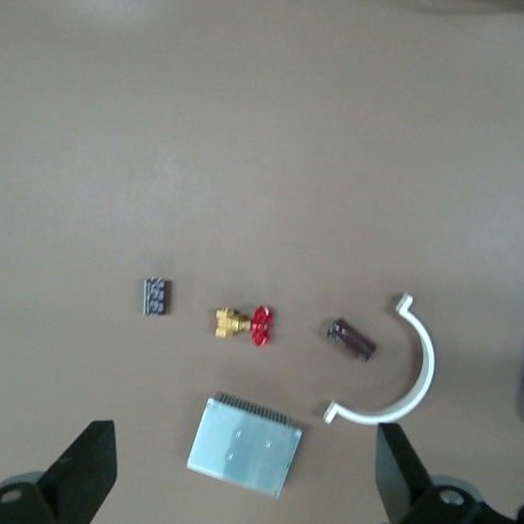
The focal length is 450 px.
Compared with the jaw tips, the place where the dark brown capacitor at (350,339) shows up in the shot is higher.
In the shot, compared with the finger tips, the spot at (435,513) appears lower.
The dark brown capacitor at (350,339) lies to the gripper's right.
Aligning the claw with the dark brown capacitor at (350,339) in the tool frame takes 11 centimeters right and 5 centimeters down.
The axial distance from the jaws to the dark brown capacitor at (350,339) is 41 centimeters.
